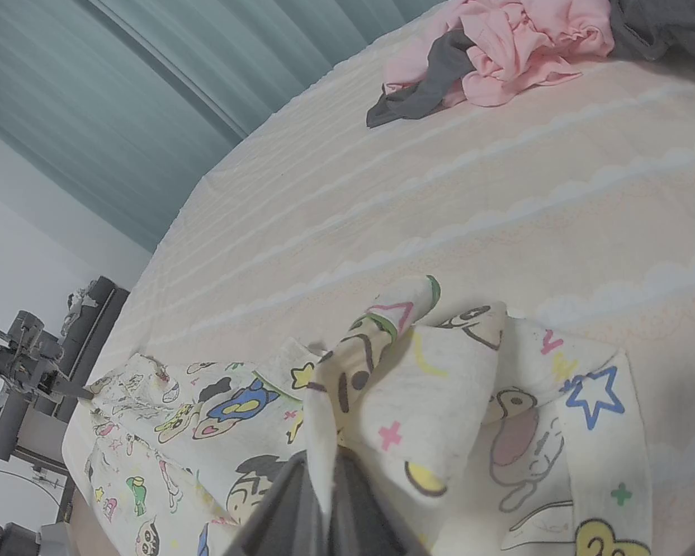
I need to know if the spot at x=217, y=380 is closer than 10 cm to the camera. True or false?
False
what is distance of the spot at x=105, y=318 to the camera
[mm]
1819 mm
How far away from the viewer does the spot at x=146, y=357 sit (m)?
0.409 m
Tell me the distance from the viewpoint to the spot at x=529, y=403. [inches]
3.9 in
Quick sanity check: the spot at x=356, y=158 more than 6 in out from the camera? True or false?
True
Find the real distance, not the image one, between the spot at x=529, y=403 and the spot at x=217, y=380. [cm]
24.8 cm
